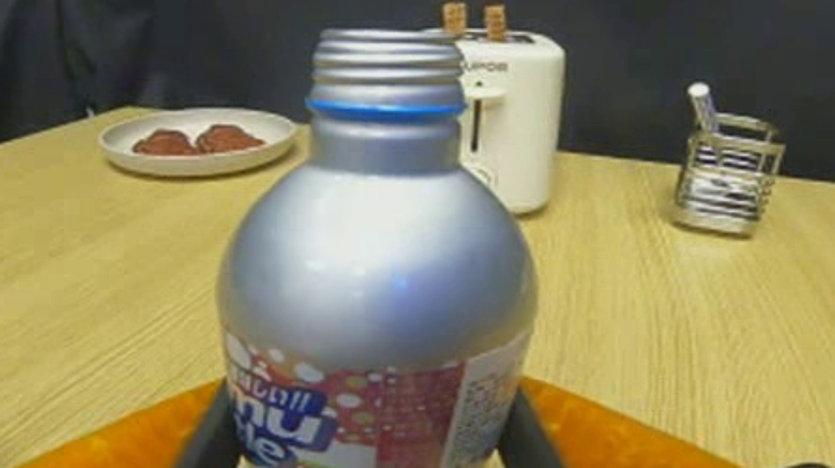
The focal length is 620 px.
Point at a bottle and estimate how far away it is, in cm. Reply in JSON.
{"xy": [375, 324], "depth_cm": 9.2}
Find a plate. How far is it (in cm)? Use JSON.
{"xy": [196, 138], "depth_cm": 62.5}
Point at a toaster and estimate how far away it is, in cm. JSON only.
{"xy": [514, 119], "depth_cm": 46.7}
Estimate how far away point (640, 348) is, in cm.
29.8
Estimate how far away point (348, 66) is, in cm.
9.8
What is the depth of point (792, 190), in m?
0.54
